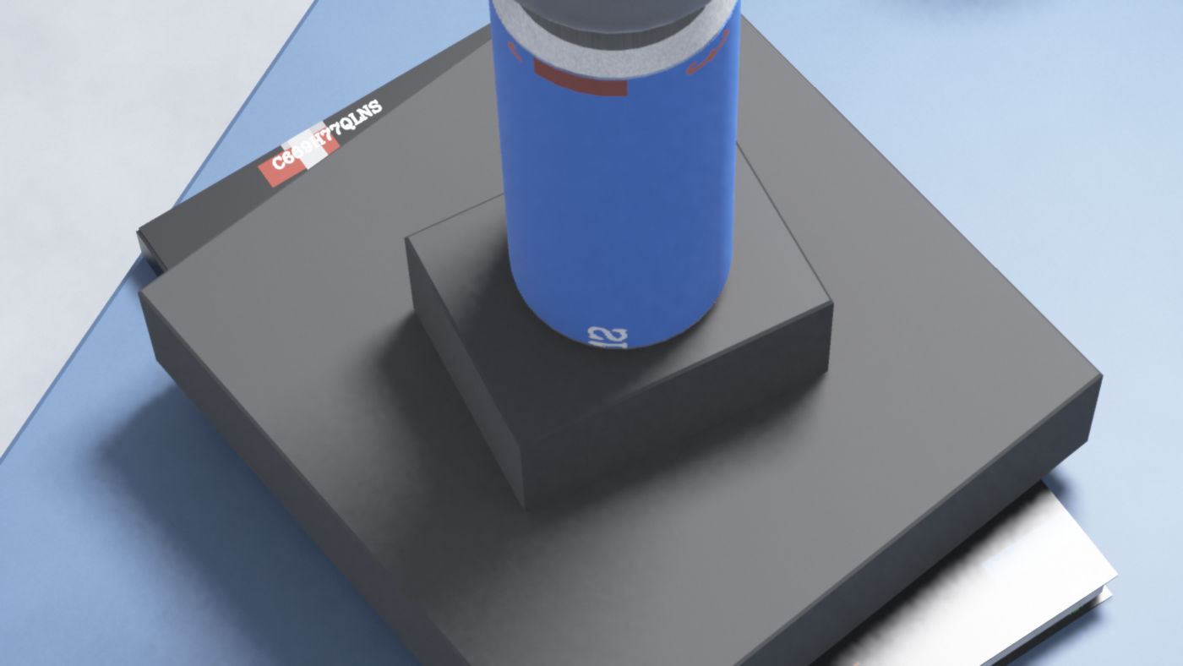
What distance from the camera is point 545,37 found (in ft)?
2.529

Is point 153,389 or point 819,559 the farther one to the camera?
point 153,389

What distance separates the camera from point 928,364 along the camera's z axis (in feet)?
3.041

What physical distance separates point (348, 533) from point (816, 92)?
0.168 metres

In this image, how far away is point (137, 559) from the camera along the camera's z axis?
96.7cm

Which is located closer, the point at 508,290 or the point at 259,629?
the point at 508,290

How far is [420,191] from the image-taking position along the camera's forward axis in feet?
3.121

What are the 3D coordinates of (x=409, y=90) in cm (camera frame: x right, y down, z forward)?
(-4.9, -6.5, 101.1)

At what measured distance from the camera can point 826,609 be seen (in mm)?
910

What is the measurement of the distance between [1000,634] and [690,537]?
0.088m

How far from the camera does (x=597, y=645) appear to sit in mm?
896

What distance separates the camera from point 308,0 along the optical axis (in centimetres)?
185.0

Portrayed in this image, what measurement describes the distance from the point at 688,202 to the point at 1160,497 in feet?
0.664

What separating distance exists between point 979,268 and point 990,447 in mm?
49

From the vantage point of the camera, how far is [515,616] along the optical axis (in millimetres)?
899

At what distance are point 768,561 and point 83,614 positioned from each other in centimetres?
18.2

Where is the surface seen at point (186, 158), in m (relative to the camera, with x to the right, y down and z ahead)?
(-0.195, -0.084, 1.812)

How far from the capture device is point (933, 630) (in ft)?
3.081

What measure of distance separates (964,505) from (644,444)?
82mm

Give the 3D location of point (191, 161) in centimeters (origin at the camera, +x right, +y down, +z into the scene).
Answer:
(-19.3, -8.3, 181.1)
